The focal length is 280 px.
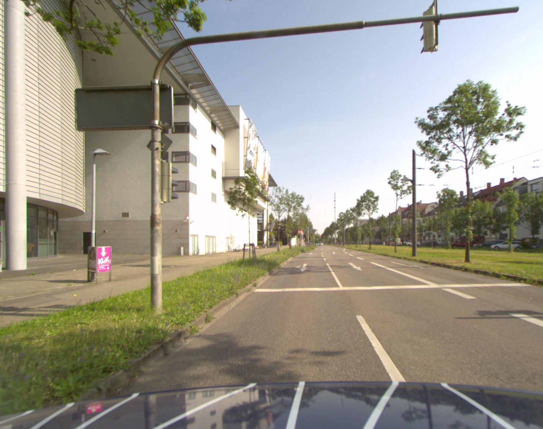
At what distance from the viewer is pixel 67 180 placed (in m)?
18.9

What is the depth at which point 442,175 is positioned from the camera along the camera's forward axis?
1588 centimetres

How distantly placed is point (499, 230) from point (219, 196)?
4897 cm

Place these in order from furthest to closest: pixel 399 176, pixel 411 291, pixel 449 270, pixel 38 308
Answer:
1. pixel 399 176
2. pixel 449 270
3. pixel 411 291
4. pixel 38 308

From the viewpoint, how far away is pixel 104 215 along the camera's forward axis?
29916 mm

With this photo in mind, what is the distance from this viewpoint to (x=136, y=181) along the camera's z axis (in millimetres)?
30810

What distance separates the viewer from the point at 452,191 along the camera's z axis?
121ft

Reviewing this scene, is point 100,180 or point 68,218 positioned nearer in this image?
point 68,218

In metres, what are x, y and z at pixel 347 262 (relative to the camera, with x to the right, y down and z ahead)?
(5.72, 3.53, 19.73)

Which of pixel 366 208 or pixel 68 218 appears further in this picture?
pixel 366 208

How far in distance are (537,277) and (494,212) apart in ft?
160

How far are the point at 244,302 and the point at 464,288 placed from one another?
6816 millimetres

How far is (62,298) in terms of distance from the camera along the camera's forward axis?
27.0 feet

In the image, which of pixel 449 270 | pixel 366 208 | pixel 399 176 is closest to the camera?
pixel 449 270

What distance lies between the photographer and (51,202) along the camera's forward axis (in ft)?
56.4

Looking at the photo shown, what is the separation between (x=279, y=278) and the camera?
1263 centimetres

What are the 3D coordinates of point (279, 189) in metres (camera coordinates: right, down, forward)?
(1.04, -2.46, 29.27)

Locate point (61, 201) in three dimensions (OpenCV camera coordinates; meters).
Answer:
(-12.18, -0.66, 18.04)

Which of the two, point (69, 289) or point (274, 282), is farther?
point (274, 282)

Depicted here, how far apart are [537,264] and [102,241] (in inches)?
1376

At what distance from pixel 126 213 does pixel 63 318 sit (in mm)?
26043

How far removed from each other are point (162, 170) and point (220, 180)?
3209cm

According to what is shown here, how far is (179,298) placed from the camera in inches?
283
